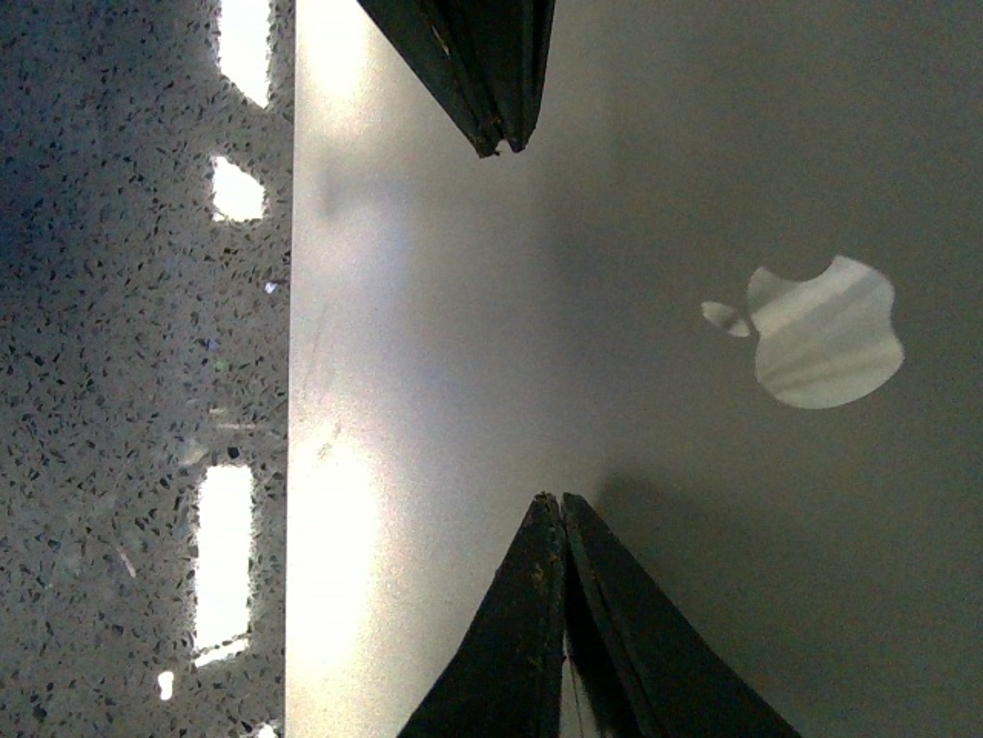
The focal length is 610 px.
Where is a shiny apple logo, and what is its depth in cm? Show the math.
Position in the image: (831, 349)
Endpoints: (758, 343), (889, 323)
Size in pixels = sqrt((889 - 758)^2 + (343 - 323)^2) = 133 px
Actual size ≈ 2.5 cm
Distance = focal length * actual size / size in pixels = 610 * 2.5 / 133 = 11.5 cm
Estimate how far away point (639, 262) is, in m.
0.121
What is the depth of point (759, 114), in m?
0.127
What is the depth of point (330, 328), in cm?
13.1
